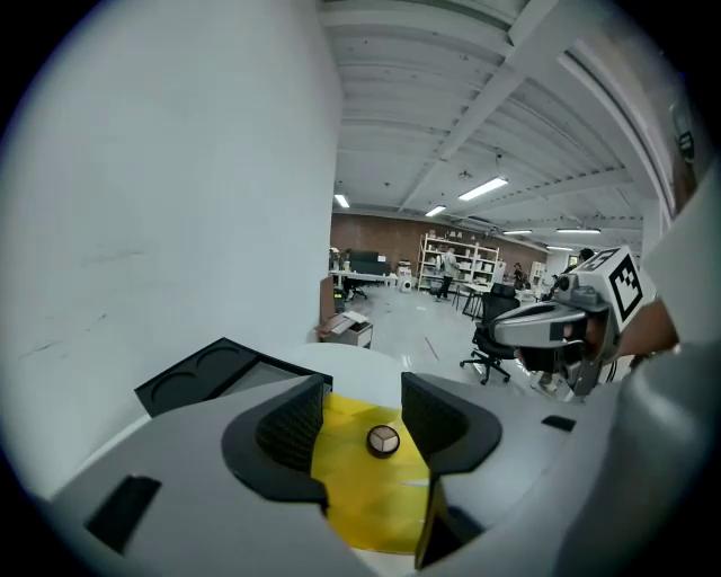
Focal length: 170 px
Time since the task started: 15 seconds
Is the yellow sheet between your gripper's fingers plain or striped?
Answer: Plain
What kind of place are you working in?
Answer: You are in a large indoor workspace with white walls, desks and shelves.
The spot at x=383, y=441 and the surface at x=461, y=363: which of them is farther from the lens? Tell me briefly.
Answer: The surface at x=461, y=363 sits farther back.
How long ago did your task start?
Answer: 15 seconds ago
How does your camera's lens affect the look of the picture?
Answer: The wide fisheye lens bends the scene and leaves the corners dark.
The surface at x=349, y=268 and the box at x=224, y=379: distance? Tell me briefly.
Answer: Somewhere around 11.1 feet.
